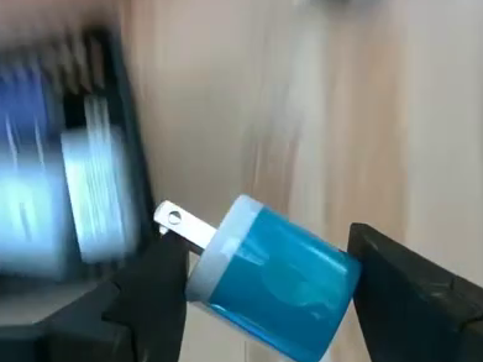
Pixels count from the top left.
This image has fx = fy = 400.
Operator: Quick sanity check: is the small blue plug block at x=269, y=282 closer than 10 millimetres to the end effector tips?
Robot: No.
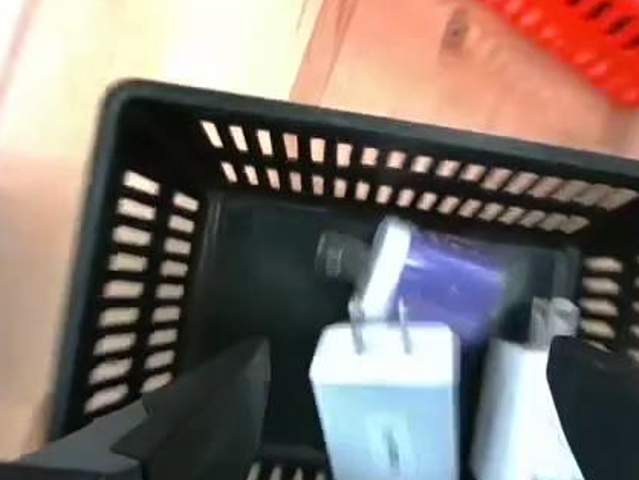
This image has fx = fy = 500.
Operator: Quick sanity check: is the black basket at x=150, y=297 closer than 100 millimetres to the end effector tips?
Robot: Yes.
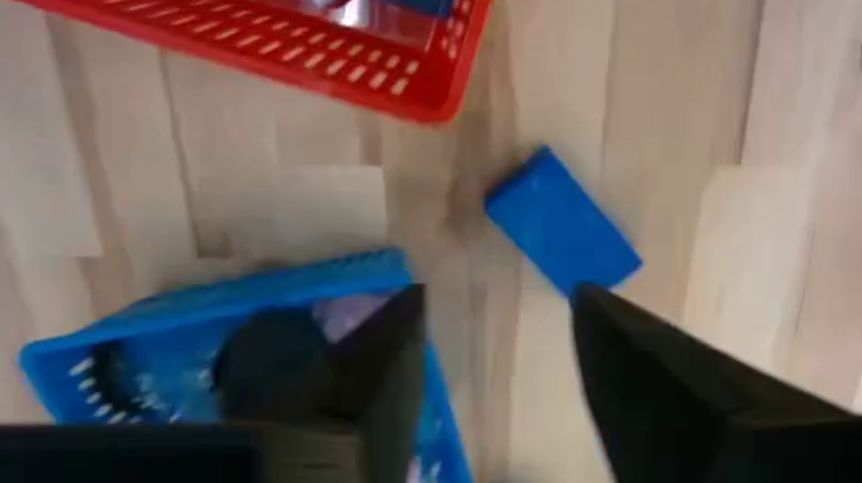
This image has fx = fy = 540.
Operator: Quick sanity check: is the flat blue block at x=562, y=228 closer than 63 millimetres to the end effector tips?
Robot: No.
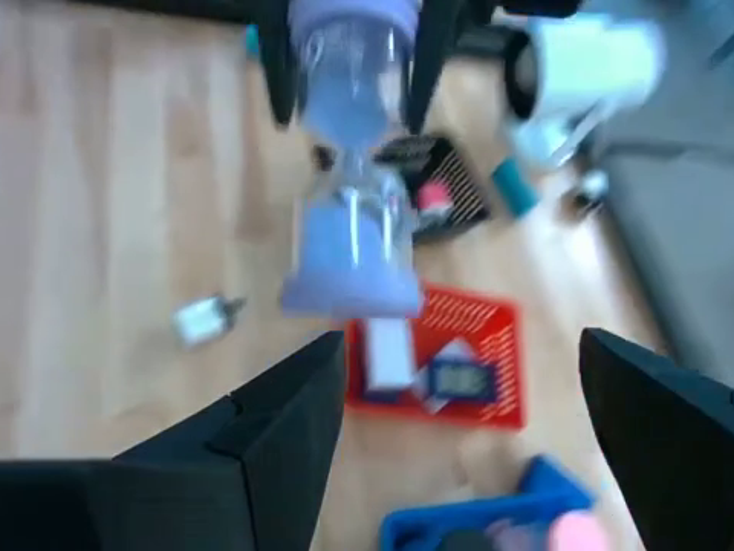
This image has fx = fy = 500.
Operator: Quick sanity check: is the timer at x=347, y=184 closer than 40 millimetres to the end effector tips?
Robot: No.
